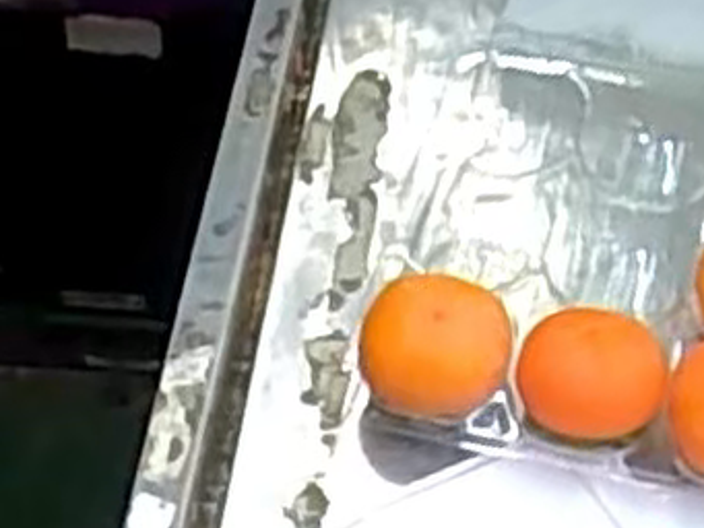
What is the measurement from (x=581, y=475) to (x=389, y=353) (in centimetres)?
7.6

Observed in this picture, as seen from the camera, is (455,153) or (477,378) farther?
(455,153)

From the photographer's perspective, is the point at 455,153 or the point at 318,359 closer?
the point at 318,359

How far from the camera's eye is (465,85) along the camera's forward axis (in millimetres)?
616

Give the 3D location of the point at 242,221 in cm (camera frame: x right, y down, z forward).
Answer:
(-4.0, -1.5, 56.1)

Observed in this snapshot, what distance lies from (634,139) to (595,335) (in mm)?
119

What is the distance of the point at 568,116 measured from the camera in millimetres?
598

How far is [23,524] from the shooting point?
1.410 metres

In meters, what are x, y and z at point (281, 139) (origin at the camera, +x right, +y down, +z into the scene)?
(-0.028, -0.050, 0.610)

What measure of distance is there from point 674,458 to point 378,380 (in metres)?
0.102

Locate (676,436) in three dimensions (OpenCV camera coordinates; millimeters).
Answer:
(105, 56, 481)

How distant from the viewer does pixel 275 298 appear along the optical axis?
1.869ft

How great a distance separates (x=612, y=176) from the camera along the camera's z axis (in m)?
0.584

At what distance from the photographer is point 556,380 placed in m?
0.496

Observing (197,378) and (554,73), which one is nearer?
(197,378)

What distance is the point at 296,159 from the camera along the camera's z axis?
601mm

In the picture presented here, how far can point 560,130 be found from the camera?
0.595 m

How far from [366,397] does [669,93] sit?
0.589ft

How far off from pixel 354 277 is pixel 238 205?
0.052 m

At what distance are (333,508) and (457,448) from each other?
0.047 metres

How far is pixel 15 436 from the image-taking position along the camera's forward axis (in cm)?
149.0
